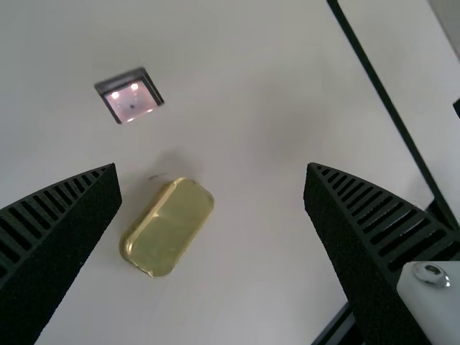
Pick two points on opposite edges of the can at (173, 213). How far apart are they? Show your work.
Actual span ≈ 9.2 cm
Edge pixels: (137, 267), (196, 182)
Span in pixels = √((196 − 137)² + (267 − 182)²) = 103 px
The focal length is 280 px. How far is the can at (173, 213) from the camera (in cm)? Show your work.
Depth = focal length × actual span / span in pixels = 280 × 9.2 / 103 = 25.0 cm
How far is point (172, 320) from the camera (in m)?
0.293
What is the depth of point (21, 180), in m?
0.262
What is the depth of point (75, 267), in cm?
9.9
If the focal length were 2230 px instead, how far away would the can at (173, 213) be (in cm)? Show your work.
Depth = focal length × actual span / span in pixels = 2230 × 9.2 / 103 = 199.2 cm
